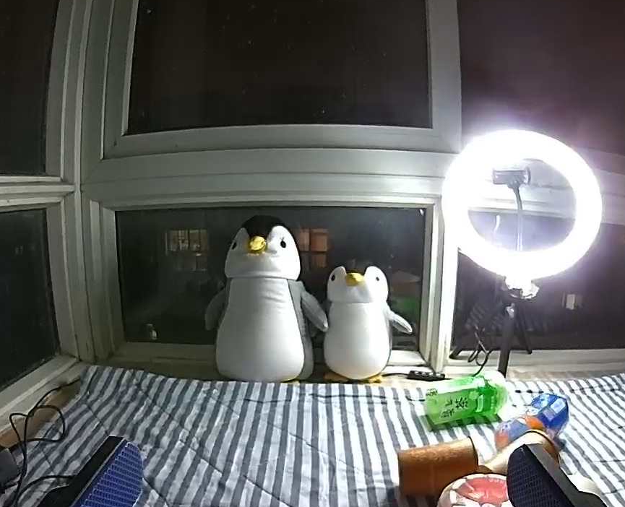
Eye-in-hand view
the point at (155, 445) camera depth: 54.8 centimetres
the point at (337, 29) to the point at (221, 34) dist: 23.1 centimetres
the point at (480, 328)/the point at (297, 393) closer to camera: the point at (297, 393)
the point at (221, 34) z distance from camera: 82.4 centimetres
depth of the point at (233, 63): 83.1 centimetres
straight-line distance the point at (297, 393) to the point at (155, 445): 26.0 centimetres
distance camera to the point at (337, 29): 81.0 centimetres
